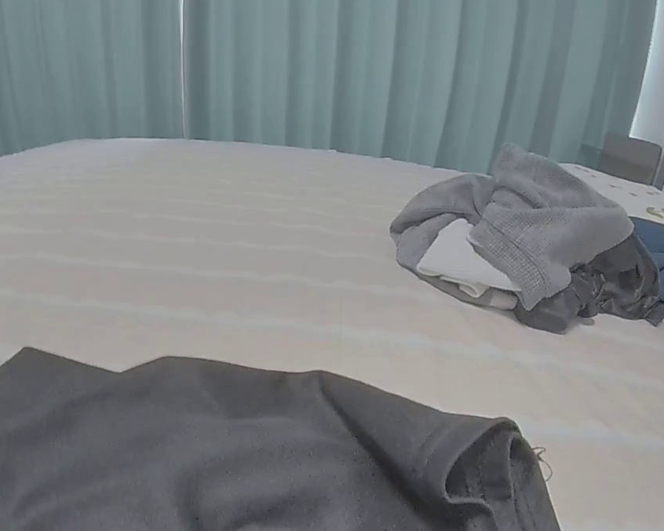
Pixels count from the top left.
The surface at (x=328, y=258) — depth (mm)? approximately 424 millimeters
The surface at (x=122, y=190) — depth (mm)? approximately 620 millimeters
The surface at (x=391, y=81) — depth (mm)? approximately 1520 millimeters
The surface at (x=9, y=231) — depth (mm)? approximately 426 millimeters
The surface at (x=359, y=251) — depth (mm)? approximately 455 millimeters
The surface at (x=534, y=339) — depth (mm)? approximately 339 millimeters
